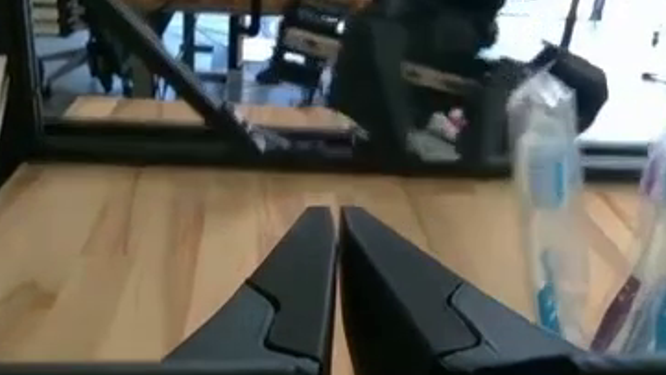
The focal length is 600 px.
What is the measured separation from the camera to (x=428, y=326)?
0.07m

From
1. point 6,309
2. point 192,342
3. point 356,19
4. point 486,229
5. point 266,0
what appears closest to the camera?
point 192,342

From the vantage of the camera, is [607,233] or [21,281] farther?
[607,233]

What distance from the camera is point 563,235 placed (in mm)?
265

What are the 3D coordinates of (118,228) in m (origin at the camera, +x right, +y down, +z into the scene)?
(-0.172, 0.032, 0.476)

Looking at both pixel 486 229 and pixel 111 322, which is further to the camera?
pixel 486 229

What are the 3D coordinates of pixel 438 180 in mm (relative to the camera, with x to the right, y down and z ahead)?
(102, -9, 602)

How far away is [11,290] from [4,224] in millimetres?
90

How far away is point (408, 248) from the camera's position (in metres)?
0.09

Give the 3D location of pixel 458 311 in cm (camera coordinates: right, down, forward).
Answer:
(1.4, 1.4, 7.0)

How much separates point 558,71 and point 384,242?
291 millimetres

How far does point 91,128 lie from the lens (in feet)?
1.96

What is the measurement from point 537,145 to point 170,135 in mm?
426

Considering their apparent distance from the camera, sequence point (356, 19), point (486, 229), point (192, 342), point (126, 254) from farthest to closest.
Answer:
1. point (486, 229)
2. point (126, 254)
3. point (356, 19)
4. point (192, 342)

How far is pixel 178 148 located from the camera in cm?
57.6

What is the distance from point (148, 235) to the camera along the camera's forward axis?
0.47m

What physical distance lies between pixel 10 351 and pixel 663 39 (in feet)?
15.85

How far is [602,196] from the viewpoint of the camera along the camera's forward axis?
604 millimetres

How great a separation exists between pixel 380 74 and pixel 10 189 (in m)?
0.36

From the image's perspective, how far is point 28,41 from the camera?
50.5cm

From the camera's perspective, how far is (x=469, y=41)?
1.123ft

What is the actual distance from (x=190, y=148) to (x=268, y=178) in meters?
0.08

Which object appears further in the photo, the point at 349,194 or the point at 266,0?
the point at 266,0
